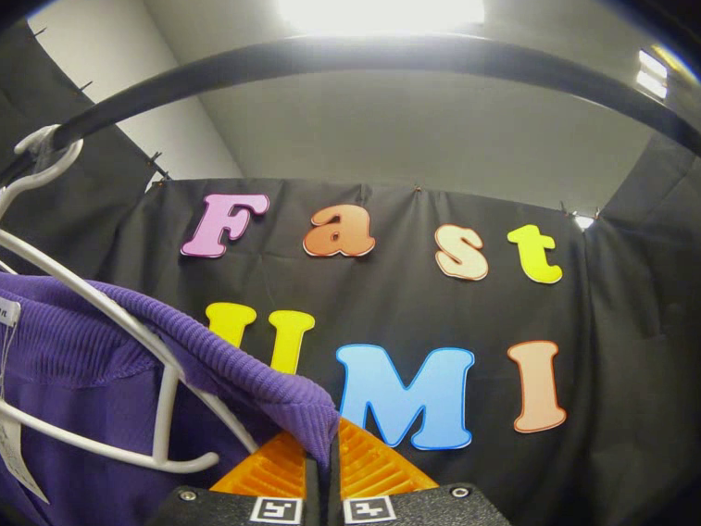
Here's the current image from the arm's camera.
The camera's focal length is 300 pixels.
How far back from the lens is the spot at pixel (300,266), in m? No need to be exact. About 0.87 m from the camera.
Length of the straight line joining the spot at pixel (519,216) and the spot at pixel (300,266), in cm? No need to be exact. About 86 cm.
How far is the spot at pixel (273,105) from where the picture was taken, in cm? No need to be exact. Roughly 195 cm from the viewpoint.
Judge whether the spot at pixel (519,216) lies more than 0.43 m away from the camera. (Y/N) Y
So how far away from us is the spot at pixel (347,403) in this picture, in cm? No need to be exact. I'd say 61 cm.
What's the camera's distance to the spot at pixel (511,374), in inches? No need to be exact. Estimated at 24 in.
